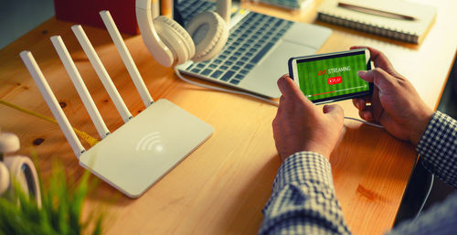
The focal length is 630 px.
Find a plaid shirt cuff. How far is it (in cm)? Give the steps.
Pixel: (303, 171)
Opposite edges: (276, 176), (330, 167)
Size in the image = √((330 - 276)² + (176 - 167)²) = 55 px
Physical size ≈ 7.6 cm
Depth = focal length · physical size / size in the image = 630 · 7.6 / 55 = 87.1 cm
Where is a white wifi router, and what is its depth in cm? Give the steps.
Pixel: (137, 133)
Opposite edges: (51, 40), (170, 168)
Size in the image = √((170 - 51)² + (168 - 40)²) = 175 px
Physical size ≈ 26.4 cm
Depth = focal length · physical size / size in the image = 630 · 26.4 / 175 = 95.0 cm
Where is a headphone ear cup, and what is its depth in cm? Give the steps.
Pixel: (207, 35)
Opposite edges: (206, 59), (209, 12)
Size in the image = √((209 - 206)² + (59 - 12)²) = 47 px
Physical size ≈ 8.2 cm
Depth = focal length · physical size / size in the image = 630 · 8.2 / 47 = 109.9 cm
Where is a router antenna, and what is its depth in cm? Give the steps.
Pixel: (52, 102)
Opposite edges: (24, 50), (80, 154)
Size in the image = √((80 - 24)² + (154 - 50)²) = 118 px
Physical size ≈ 17.1 cm
Depth = focal length · physical size / size in the image = 630 · 17.1 / 118 = 91.3 cm
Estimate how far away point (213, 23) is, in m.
1.082
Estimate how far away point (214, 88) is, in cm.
109.6
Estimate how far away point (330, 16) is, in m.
1.310
